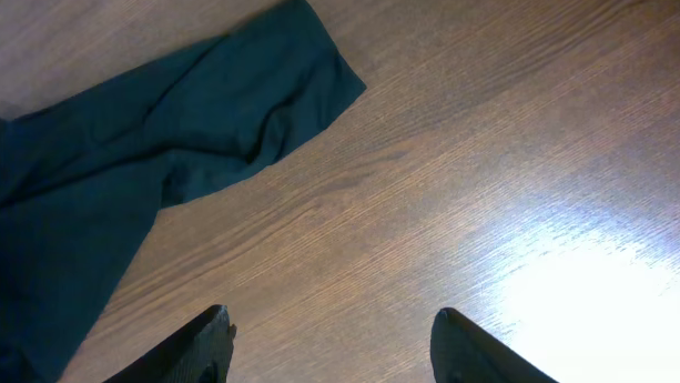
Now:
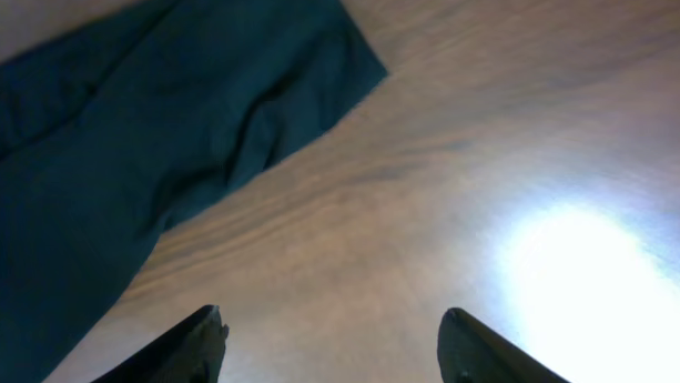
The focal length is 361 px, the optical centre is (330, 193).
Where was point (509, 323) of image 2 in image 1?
[461, 290]
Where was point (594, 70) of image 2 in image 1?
[484, 93]
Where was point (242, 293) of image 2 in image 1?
[245, 292]
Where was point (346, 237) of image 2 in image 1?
[324, 234]
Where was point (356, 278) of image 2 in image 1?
[335, 267]
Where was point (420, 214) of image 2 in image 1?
[378, 210]
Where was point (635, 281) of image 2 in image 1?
[548, 243]
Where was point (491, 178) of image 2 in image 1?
[427, 176]
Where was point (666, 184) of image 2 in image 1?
[552, 167]
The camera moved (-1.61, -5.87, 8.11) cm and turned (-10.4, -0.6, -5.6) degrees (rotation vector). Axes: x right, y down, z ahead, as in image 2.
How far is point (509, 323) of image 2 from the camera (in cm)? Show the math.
Match in image 1: (461, 290)
Lens distortion: small
Corrected for the turn = (461, 290) rotated by (10.4, 0.6, 5.6) degrees = (454, 235)
Shift in y = 235 − 323 = -88 px
Pixels from centre = 235 − 193 = 42 px
Depth = (focal length × move down − pixels from centre × move ahead) / shift = (361 × (-5.87) − 42 × 8.11) / (-88) = (-2119.07 − 340.62) / (-88) = -2459.69 / (-88) = 28.0 cm
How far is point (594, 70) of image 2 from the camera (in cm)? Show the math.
Match in image 1: (484, 93)
Lens distortion: small
Corrected for the turn = (484, 93) rotated by (10.4, 0.6, 5.6) degrees = (512, 35)
Shift in x = 512 − 594 = -82 px
Pixels from centre = 512 − 330 = 182 px
Depth = (focal length × move right − pixels from centre × move ahead) / shift = (361 × (-1.61) − 182 × 8.11) / (-82) = (-581.21 − 1476.02) / (-82) = -2057.23 / (-82) = 25.1 cm
